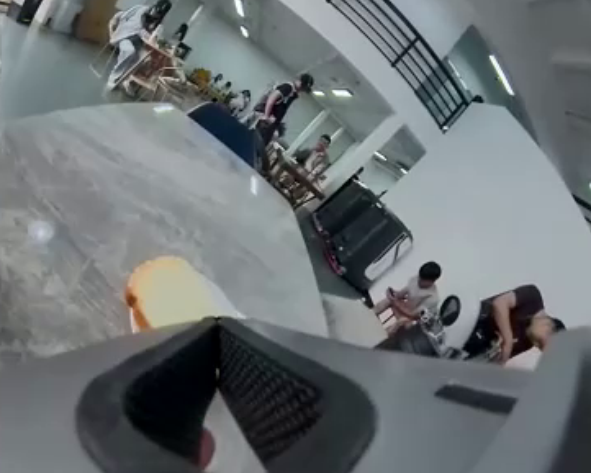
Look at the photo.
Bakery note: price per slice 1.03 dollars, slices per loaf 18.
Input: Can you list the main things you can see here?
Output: Gripper, bread-like item, grey surface, people, tables, black railing, ceiling lights
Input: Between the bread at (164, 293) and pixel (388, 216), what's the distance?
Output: approx. 3.20 m
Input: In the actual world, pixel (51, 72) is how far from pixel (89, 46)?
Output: approx. 1.69 m
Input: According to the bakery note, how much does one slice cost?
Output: One slice costs 1.03 dollars.
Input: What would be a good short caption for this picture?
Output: A gripper's tilted view of a busy indoor space
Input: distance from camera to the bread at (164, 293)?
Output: approx. 0.25 m
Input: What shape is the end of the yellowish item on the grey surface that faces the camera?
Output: Rounded, like an oval
